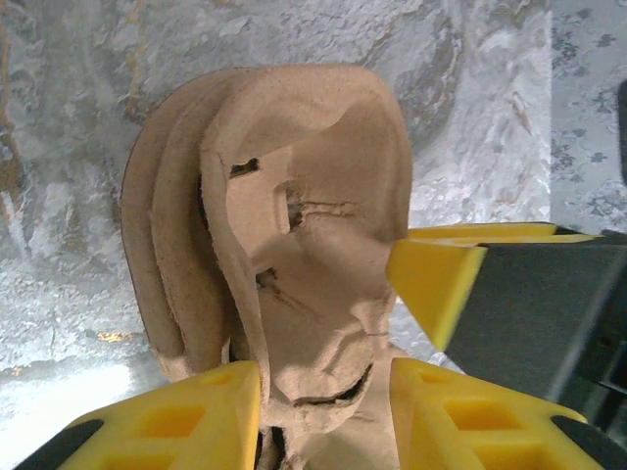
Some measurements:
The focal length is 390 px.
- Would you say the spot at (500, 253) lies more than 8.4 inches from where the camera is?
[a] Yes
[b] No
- b
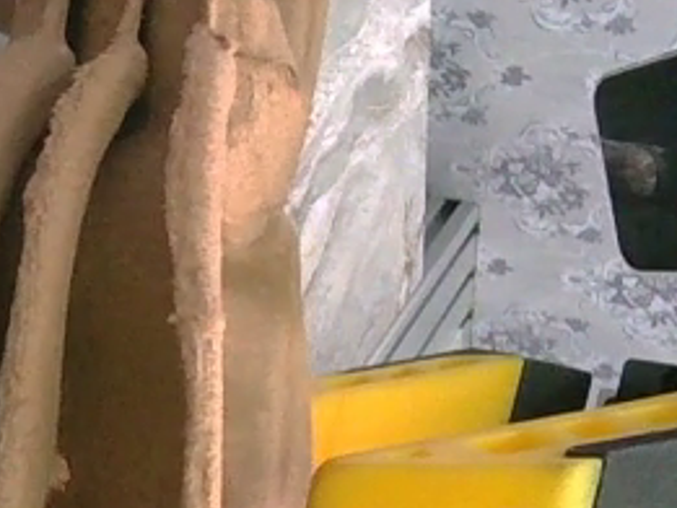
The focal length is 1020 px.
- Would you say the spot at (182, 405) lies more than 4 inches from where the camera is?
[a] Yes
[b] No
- b
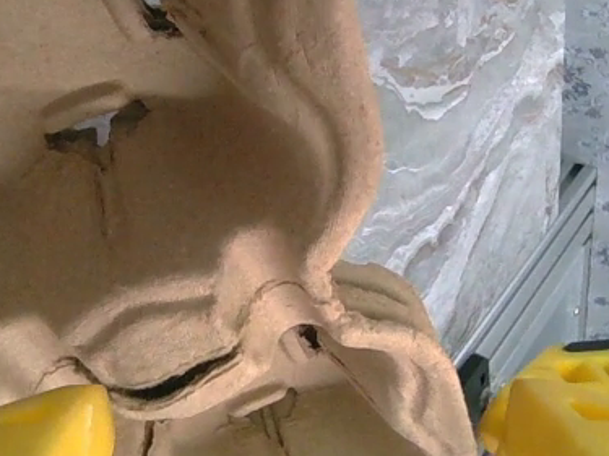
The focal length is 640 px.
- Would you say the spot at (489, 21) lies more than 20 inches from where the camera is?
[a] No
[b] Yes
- a
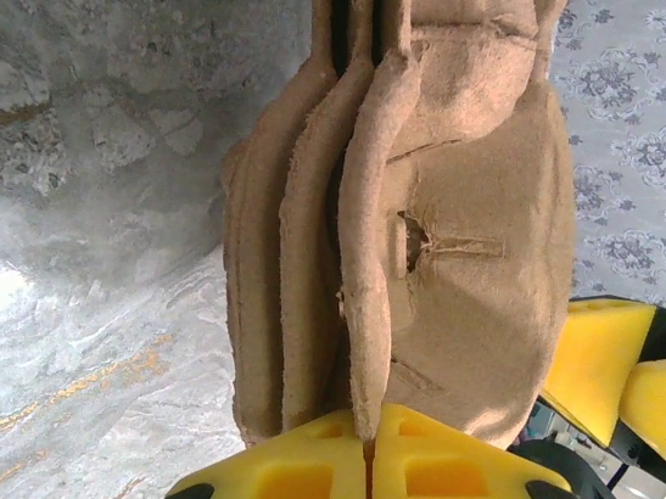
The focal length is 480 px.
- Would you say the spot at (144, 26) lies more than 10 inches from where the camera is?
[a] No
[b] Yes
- a
